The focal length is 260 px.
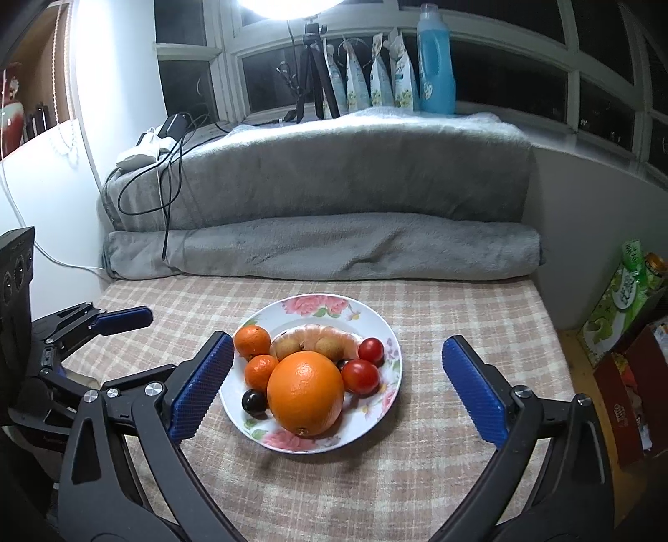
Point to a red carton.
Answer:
(635, 392)

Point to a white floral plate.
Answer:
(368,323)

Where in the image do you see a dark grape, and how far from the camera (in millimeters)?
(254, 401), 189 millimeters

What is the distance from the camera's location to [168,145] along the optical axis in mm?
400

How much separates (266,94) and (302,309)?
1.064 m

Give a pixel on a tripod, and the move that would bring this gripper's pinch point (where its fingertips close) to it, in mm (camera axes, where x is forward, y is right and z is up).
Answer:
(313, 71), offset (243, -41, 386)

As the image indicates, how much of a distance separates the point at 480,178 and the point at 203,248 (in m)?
0.423

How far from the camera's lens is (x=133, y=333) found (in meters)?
0.306

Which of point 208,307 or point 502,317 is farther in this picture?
point 208,307

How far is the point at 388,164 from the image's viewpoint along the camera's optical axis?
0.307m

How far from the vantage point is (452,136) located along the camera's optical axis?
0.268m

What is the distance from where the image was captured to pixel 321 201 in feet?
1.164

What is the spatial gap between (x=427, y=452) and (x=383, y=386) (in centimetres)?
7.6

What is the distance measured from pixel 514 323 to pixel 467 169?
0.670 ft

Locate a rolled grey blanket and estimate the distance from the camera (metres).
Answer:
[326, 246], 0.356 metres

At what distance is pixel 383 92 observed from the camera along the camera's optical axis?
1.815ft

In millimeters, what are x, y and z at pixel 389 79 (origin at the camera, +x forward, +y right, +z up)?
(548, 143, 491)

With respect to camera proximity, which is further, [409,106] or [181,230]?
[409,106]

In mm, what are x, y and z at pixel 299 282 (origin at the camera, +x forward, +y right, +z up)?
(367, -52, -27)

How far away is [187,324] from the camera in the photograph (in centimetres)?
31.9

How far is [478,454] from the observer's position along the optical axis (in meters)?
0.151

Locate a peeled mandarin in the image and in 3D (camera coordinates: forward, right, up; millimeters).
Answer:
[334,334], at (248, -1, -70)

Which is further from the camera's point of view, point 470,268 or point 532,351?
point 470,268
